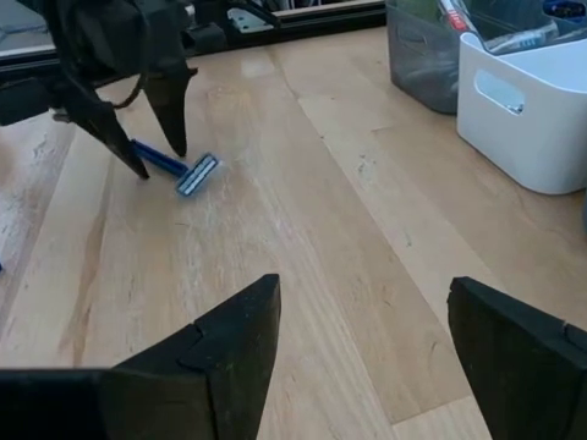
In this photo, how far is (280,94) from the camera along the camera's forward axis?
45.8 centimetres

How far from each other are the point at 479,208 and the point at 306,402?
0.18m

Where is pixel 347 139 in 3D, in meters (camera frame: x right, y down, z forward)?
(0.051, -0.074, 0.366)

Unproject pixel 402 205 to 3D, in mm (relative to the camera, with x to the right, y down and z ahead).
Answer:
(80, -10, 285)

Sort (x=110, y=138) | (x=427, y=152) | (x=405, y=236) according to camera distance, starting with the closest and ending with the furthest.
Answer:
(x=405, y=236) < (x=110, y=138) < (x=427, y=152)

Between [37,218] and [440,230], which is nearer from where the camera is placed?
[440,230]

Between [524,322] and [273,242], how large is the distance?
0.682ft

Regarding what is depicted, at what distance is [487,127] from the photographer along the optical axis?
0.30 metres

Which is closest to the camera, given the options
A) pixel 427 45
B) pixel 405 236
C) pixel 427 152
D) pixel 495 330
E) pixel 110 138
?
pixel 495 330

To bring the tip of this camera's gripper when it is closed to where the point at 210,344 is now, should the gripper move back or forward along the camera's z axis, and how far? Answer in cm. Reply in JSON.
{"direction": "back", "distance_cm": 4.0}

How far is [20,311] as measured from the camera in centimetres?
25.0

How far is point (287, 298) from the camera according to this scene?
234 mm

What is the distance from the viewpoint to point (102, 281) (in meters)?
0.26

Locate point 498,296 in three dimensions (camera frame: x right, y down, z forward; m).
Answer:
(0.046, 0.017, 0.086)

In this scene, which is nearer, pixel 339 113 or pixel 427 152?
pixel 427 152

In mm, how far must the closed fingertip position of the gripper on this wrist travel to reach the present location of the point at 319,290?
130

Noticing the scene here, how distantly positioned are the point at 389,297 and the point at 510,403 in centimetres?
15.3

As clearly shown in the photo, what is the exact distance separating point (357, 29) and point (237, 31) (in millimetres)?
186

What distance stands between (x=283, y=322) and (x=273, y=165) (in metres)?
0.16

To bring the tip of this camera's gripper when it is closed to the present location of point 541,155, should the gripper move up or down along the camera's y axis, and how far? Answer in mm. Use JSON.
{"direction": "up", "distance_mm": 63}

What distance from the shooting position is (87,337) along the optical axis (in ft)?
0.75

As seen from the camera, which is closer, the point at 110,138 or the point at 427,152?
the point at 110,138

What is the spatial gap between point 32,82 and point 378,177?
0.25 meters

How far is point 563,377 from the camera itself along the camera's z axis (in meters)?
0.06

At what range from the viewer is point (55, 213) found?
1.065 feet

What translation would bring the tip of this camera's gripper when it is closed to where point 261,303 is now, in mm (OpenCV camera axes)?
(-26, -1, -22)

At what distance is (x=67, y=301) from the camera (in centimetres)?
25.2
